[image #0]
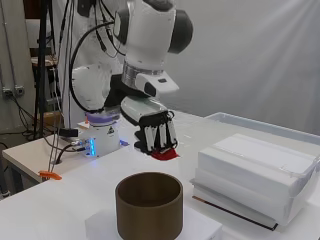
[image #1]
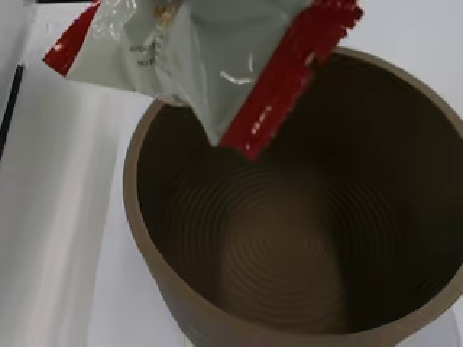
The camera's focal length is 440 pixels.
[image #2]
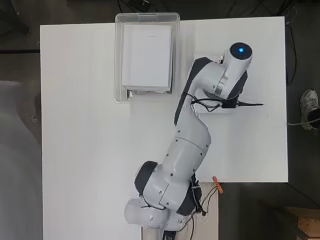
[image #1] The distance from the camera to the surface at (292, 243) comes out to 286 millimetres.
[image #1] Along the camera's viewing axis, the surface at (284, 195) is 299 millimetres out.
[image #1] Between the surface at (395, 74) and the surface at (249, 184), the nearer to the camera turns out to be the surface at (395, 74).
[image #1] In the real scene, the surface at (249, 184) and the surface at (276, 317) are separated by 86 millimetres, point to point.
